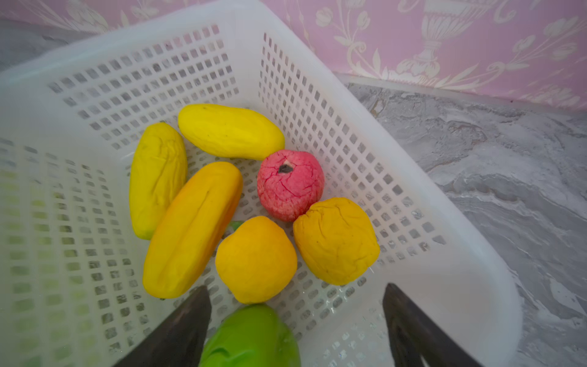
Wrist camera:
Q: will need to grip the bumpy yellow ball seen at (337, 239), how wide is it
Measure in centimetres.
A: 6.2 centimetres
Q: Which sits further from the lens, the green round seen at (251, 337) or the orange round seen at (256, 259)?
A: The orange round
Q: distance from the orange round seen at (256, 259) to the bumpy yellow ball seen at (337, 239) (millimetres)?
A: 64 millimetres
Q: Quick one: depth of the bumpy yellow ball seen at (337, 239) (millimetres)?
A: 159 millimetres
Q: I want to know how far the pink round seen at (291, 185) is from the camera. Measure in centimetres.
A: 18.2 centimetres
